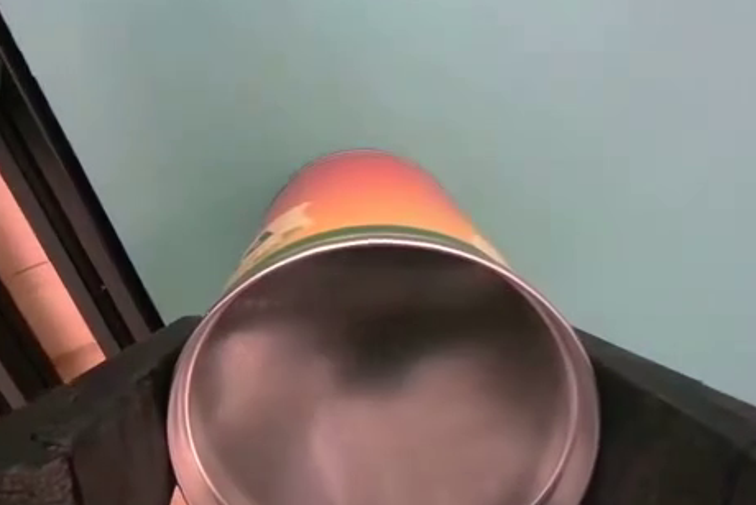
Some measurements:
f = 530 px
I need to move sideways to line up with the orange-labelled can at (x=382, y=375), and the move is 0.1 centimetres to the right.
